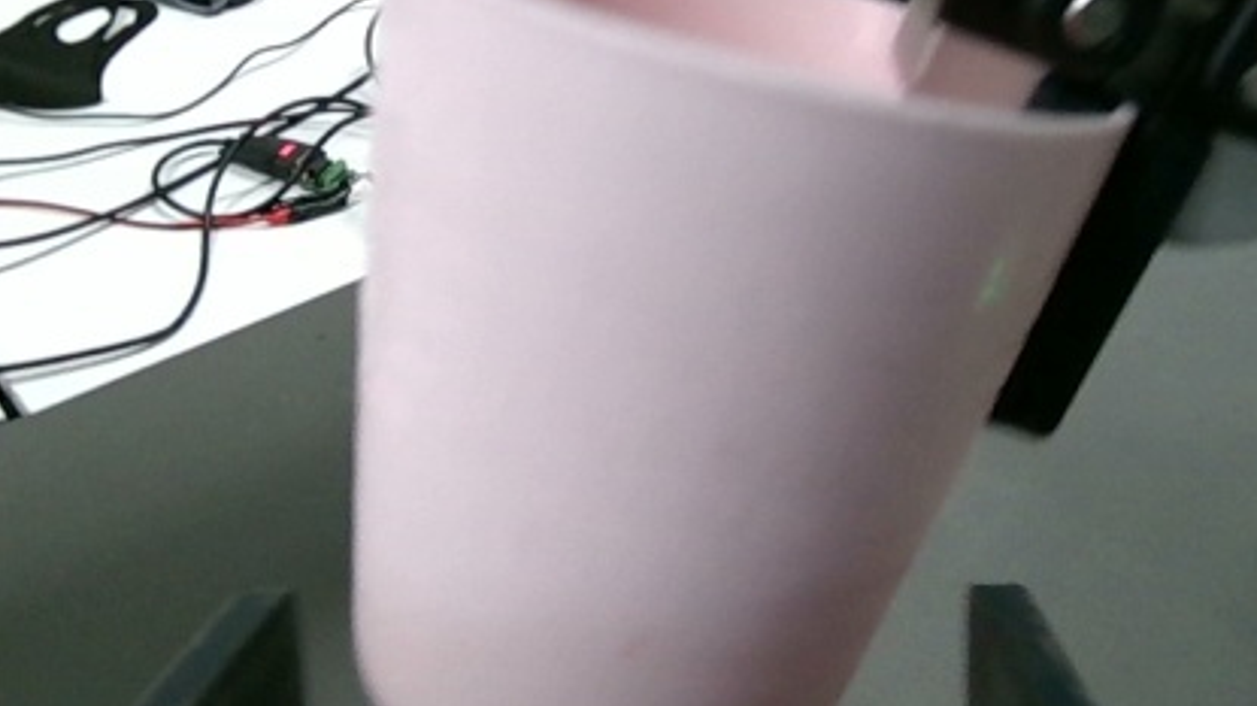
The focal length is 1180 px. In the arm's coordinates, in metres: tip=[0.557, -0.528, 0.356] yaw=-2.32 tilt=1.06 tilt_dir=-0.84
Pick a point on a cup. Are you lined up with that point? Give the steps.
Cup: pixel (707, 283)
Where the gripper would land if lowered vertically: (638, 665)
Offset right in the image ≈ -0.001 m
Offset up in the image ≈ -0.008 m (measured parallel to the ground, though from here the point appears above the landing spot)
Image right, in the arm's axes = (cos(yaw), sin(yaw)) = (cos(-2.32), sin(-2.32)) = (-0.681, -0.732)
Image up, in the arm's axes = (-sin(yaw), cos(yaw)) = (0.732, -0.681)
Move = offset right × image right + offset up × image up = -0.001 × (-0.681, -0.732) + (-0.008) × (0.732, -0.681) = (-0.005, 0.006) m
Target = tip + move = (0.557, -0.528) + (-0.005, 0.006) = (0.552, -0.522) m
Distance to move = √((-0.005)² + 0.006²) = 0.008 m
Lined up (within 0.02 m)? 0.008 < 0.02, so yes
